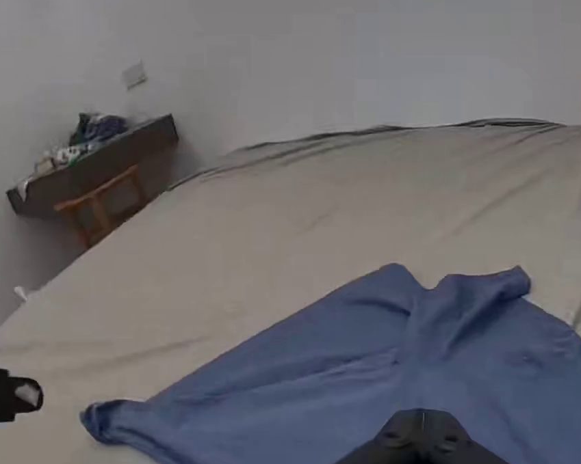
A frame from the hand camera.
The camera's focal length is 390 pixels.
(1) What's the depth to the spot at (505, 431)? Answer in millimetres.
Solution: 290 millimeters
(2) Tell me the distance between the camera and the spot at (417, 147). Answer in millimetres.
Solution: 1109 millimeters
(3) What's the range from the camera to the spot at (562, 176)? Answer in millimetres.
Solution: 701 millimeters
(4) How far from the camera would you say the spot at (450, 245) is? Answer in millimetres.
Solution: 599 millimeters
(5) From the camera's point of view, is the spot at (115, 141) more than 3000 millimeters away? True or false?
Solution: false
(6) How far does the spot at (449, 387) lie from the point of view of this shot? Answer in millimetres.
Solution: 364 millimeters
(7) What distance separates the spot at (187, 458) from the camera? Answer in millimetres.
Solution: 395 millimeters
